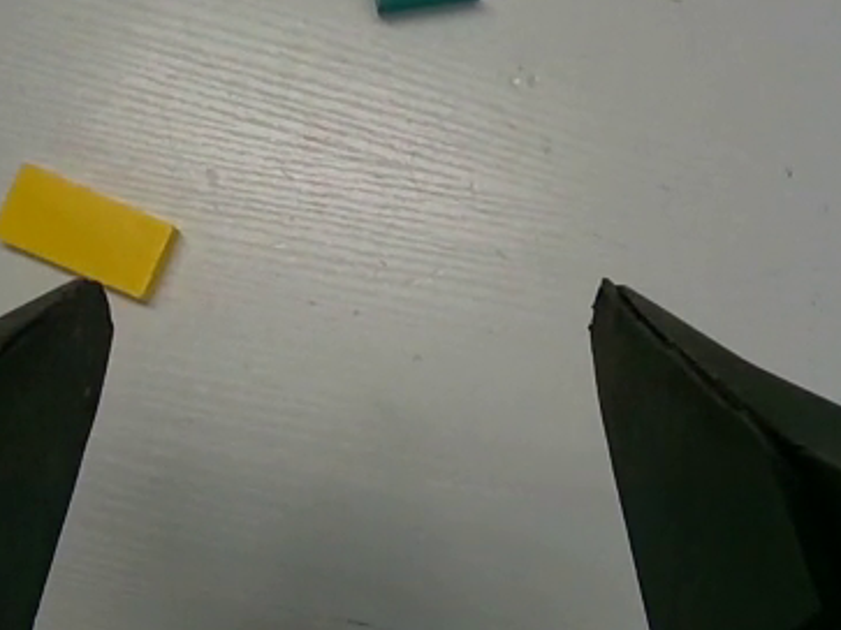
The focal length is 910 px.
In this gripper camera view, is the yellow block near [54, 221] narrow enough to fit between fingers that open to 10 millimeters? (Y/N)
N.
left or right: which way should the yellow block near [54, 221] move to be centred horizontally in the shot?
right
